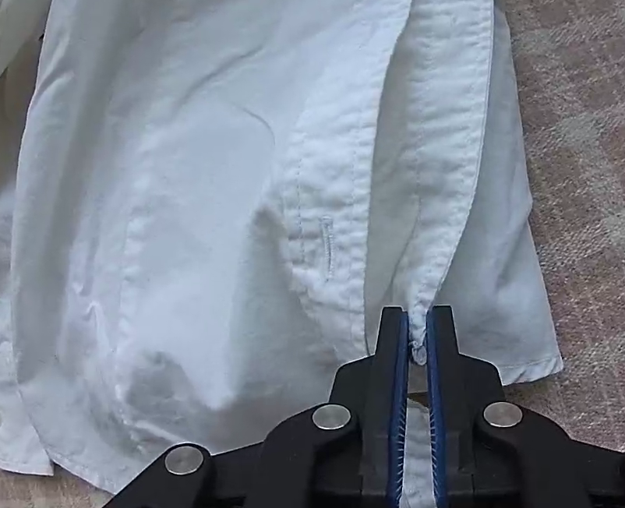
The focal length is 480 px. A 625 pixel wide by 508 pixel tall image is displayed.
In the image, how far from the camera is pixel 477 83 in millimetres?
127

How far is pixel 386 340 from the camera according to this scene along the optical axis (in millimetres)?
106

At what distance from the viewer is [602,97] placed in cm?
14.3

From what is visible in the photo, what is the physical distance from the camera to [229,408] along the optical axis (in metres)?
0.14

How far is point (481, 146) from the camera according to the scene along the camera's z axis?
0.411ft

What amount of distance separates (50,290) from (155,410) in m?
0.07

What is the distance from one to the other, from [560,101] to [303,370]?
12.6cm

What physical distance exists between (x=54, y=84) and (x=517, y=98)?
0.558 ft

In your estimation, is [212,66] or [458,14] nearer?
[458,14]

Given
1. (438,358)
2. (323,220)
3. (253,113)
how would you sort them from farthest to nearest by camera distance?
(253,113)
(323,220)
(438,358)

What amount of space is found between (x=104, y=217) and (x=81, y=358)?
2.14 inches

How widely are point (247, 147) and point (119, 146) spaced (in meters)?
0.06

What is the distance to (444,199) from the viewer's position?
127mm

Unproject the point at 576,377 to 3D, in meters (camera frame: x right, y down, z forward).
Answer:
(0.083, 0.043, 0.136)

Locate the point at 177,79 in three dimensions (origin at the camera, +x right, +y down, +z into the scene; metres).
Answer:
(-0.055, -0.065, 0.173)

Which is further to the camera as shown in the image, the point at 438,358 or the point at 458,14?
the point at 458,14

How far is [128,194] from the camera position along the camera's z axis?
0.17m

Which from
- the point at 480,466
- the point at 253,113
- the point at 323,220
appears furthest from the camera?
the point at 253,113

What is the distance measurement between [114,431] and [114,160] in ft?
0.33

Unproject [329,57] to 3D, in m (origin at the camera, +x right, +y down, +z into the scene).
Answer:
(0.004, -0.063, 0.147)

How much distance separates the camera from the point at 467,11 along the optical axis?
5.16 inches

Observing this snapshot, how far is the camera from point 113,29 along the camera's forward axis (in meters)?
0.17

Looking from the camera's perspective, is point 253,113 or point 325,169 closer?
point 325,169
